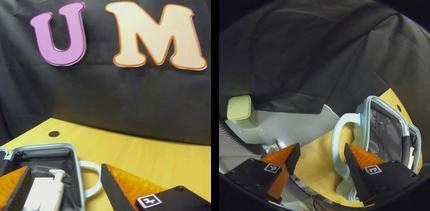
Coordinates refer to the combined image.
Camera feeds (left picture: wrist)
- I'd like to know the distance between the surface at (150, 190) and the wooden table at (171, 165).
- 45.1 centimetres
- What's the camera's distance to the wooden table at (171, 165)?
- 44.7 centimetres
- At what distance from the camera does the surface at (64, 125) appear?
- 71.8 centimetres
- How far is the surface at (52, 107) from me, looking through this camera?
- 72.1 centimetres
